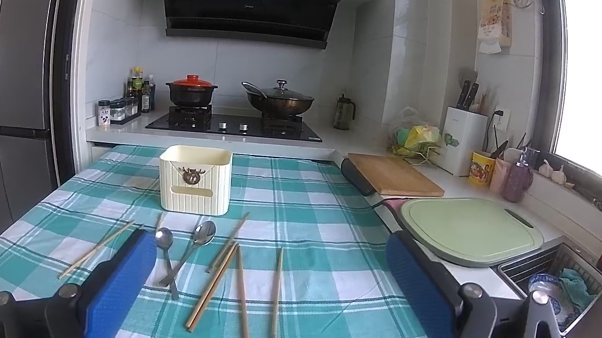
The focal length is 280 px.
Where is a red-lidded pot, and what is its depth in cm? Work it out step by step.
Pixel: (190, 91)
Edge pixels: (169, 91), (213, 91)
Size in pixels = 213 − 169 = 44 px
Actual size ≈ 20.7 cm
Distance from the camera = focal length × actual size ÷ size in pixels = 280 × 20.7 ÷ 44 = 131.7 cm
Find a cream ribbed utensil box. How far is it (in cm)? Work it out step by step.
Pixel: (195, 177)
Edge pixels: (160, 177), (230, 183)
Size in pixels = √((230 − 160)² + (183 − 177)²) = 70 px
Actual size ≈ 16.0 cm
Distance from the camera = focal length × actual size ÷ size in pixels = 280 × 16.0 ÷ 70 = 64.0 cm
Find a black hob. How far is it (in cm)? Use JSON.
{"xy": [200, 120], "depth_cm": 125.1}
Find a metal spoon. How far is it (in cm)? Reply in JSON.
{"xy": [203, 234], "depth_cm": 52.0}
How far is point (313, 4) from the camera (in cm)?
127.0
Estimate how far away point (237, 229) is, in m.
0.577
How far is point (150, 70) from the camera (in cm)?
148.5
